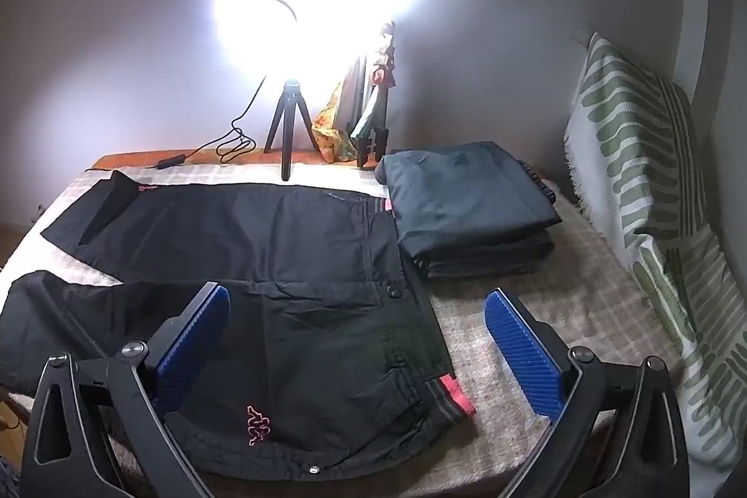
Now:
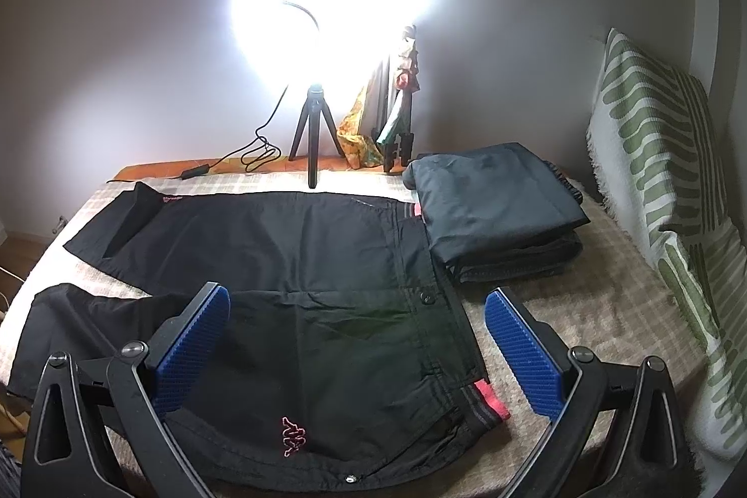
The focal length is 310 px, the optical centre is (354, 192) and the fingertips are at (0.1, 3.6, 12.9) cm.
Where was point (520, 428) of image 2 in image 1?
[486, 424]
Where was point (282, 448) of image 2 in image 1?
[247, 437]
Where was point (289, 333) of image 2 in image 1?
[256, 322]
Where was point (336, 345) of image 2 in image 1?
[302, 335]
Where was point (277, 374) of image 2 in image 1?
[243, 362]
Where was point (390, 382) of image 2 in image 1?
[355, 373]
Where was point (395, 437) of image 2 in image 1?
[360, 429]
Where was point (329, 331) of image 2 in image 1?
[295, 321]
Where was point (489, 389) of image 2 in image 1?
[455, 384]
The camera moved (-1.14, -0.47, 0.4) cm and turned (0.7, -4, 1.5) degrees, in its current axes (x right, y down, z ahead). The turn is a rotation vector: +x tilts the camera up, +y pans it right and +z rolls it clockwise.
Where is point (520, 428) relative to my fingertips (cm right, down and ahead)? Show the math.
Match in image 1: (486, 424)
Lens distortion: too large to triangulate
Depth by eye: about 20.8 cm
Right of the camera: about 16.5 cm
Down from the camera: about 23.5 cm
Offset = (right, down, depth) - fingertips = (16.5, 23.5, 20.8) - (0.1, 3.6, 12.9) = (16.4, 19.9, 7.9) cm
Between the fingers? no
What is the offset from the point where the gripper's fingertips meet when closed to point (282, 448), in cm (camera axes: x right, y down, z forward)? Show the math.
Match in image 1: (247, 437)
Lens distortion: too large to triangulate
Depth by eye: about 19.9 cm
Right of the camera: about -6.4 cm
Down from the camera: about 22.6 cm
Offset = (right, down, depth) - fingertips = (-6.4, 22.6, 19.9) - (0.1, 3.6, 12.9) = (-6.5, 19.0, 7.0) cm
Between the fingers? no
